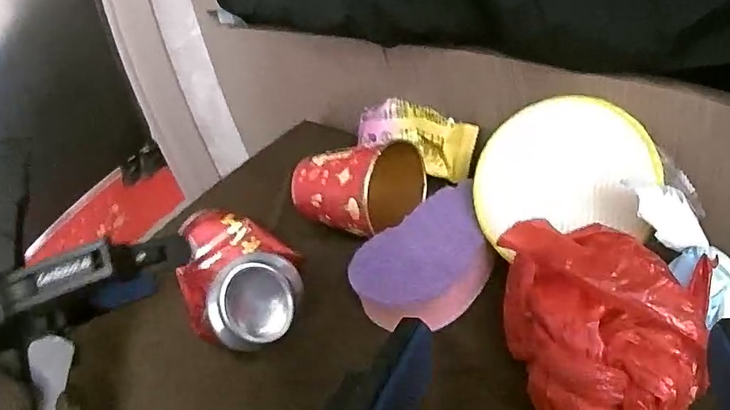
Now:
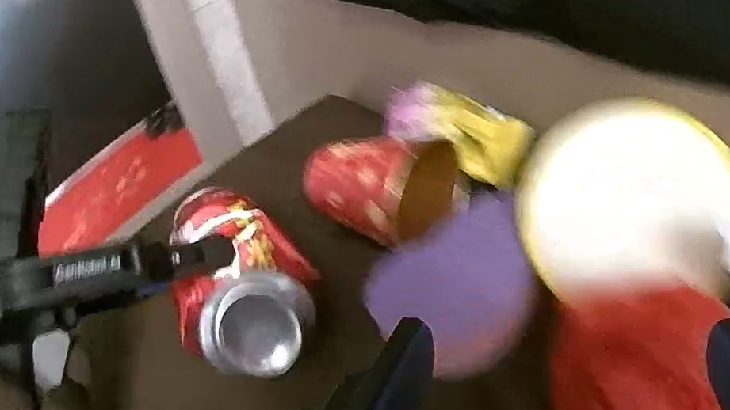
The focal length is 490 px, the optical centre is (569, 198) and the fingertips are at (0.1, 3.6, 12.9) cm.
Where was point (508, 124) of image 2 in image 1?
[461, 128]
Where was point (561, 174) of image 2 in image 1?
[506, 159]
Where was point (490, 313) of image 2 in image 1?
[454, 280]
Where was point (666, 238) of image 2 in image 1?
[597, 203]
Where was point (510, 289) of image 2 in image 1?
[469, 259]
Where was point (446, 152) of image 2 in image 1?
[411, 155]
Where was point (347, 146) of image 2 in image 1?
[327, 155]
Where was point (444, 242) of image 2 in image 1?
[414, 229]
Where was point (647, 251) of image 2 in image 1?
[582, 215]
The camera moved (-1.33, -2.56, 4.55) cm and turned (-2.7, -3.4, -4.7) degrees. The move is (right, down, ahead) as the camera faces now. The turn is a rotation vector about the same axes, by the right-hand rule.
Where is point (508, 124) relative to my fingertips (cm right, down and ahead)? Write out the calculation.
Match in image 1: (461, 128)
Lens distortion: small
With the camera's turn undone = (461, 128) rotated by (2.7, 3.4, 4.7) degrees = (497, 98)
Shift in y = 98 − 124 = -26 px
Pixels from centre = 98 − 198 = -100 px
Depth = (focal length × move down − pixels from centre × move ahead) / shift = (490 × (-2.56) − (-100) × 4.55) / (-26) = (-1254.4 − (-455)) / (-26) = -799.4 / (-26) = 30.7 cm
Right of the camera = (x − centre x) × depth / focal length = (508 − 569) × 30.7 / 490 = -3.8 cm
Down from the camera = (y − centre y) × depth / focal length = (124 − 198) × 30.7 / 490 = -4.6 cm
Offset = (right, down, depth) − fingertips = (-3.8, -4.6, 30.7) − (0.1, 3.6, 12.9) = (-3.9, -8.2, 17.8) cm
Would closing now pinch that exact spot? no
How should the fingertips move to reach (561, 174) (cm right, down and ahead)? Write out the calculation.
Match in image 1: (506, 159)
Lens distortion: small
With the camera's turn undone = (506, 159) rotated by (2.7, 3.4, 4.7) degrees = (539, 132)
Shift in y = 132 − 174 = -42 px
Pixels from centre = 132 − 198 = -66 px
Depth = (focal length × move down − pixels from centre × move ahead) / shift = (490 × (-2.56) − (-66) × 4.55) / (-42) = (-1254.4 − (-300.3)) / (-42) = -954.1 / (-42) = 22.7 cm
Right of the camera = (x − centre x) × depth / focal length = (561 − 569) × 22.7 / 490 = -0.4 cm
Down from the camera = (y − centre y) × depth / focal length = (174 − 198) × 22.7 / 490 = -1.1 cm
Offset = (right, down, depth) − fingertips = (-0.4, -1.1, 22.7) − (0.1, 3.6, 12.9) = (-0.5, -4.7, 9.8) cm
Would closing now pinch that exact spot? no
